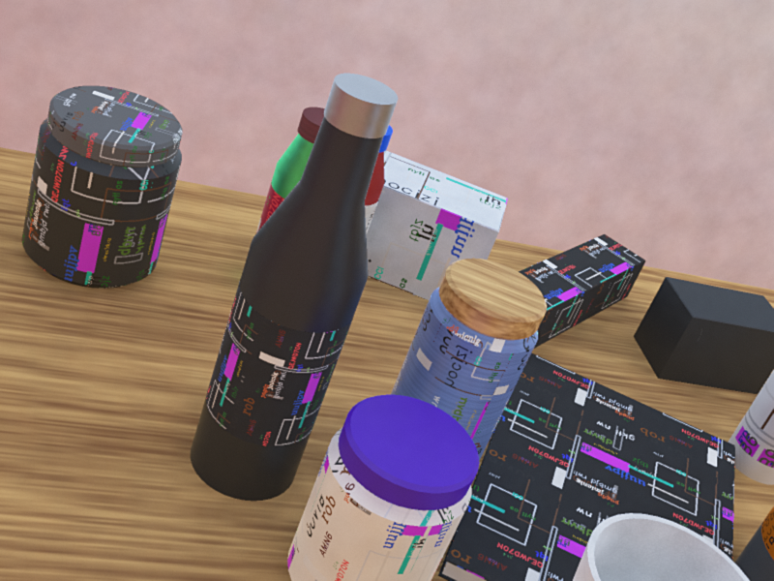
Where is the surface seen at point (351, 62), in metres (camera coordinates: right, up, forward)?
(-0.037, 0.239, 1.120)

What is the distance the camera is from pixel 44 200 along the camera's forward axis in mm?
655

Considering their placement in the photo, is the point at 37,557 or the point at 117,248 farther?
the point at 117,248

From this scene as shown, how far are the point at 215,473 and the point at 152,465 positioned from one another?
0.035 m

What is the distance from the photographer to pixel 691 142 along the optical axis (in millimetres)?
1262

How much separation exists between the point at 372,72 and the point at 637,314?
0.413 meters

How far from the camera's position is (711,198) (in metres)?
1.316

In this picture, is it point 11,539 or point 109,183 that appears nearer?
point 11,539

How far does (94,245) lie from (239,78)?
1.596 feet

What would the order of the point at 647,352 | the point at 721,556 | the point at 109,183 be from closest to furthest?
the point at 721,556, the point at 109,183, the point at 647,352

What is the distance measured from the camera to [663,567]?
49.8 cm

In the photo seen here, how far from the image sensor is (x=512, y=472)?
64.4cm

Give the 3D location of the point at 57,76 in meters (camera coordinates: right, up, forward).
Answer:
(-0.330, 0.215, 1.068)

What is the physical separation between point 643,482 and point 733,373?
0.192 m

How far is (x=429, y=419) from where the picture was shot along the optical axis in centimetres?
51.5

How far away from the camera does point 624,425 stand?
0.724 metres

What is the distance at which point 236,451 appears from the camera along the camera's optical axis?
1.820 ft

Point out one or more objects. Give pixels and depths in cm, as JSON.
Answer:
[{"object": "box", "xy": [708, 336], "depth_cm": 80.0}]
